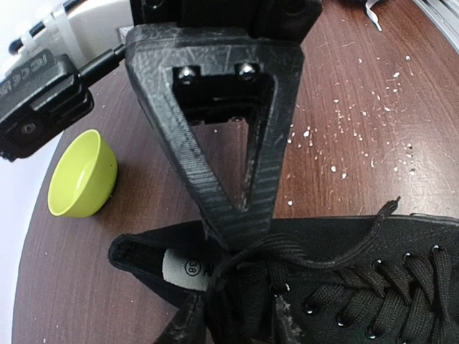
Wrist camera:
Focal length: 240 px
> how far to the green bowl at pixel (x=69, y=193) from the fingertips
(Unit: meters) Reply in plain English.
The gap is 0.292 meters.
> Aligning with the shoe at pixel (x=359, y=279). Lateral correction? Vertical correction (meters)? Reply in plain English.
Just 0.055 meters to the right and 0.007 meters up.
